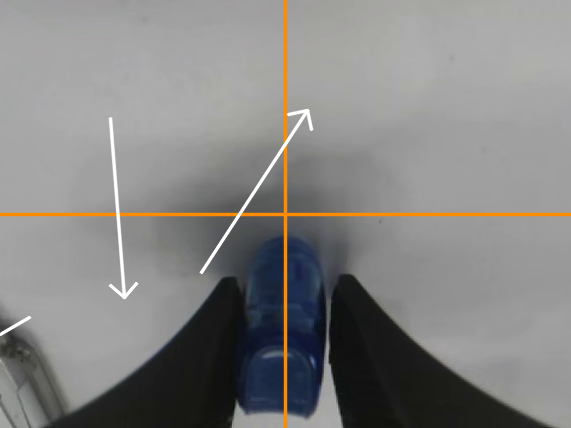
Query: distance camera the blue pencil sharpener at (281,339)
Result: approximately 9.1 cm
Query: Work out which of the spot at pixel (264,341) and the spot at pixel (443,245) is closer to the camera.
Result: the spot at pixel (264,341)
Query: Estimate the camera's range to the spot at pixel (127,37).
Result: approximately 10.1 cm
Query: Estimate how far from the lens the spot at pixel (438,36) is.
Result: approximately 9.7 cm
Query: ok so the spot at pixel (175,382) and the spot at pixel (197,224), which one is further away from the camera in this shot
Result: the spot at pixel (197,224)
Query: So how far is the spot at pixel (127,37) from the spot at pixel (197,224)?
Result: approximately 4.9 cm
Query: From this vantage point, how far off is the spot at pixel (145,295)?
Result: approximately 12.9 cm
